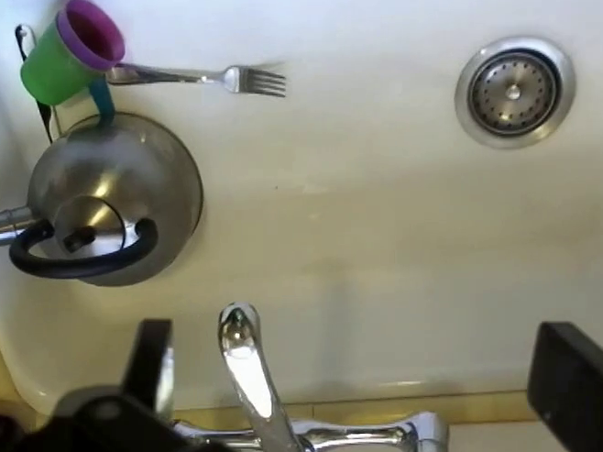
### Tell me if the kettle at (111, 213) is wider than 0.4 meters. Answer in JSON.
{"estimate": false}

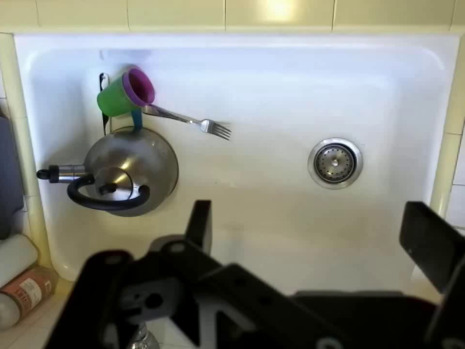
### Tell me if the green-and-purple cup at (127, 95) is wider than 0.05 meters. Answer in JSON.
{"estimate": true}

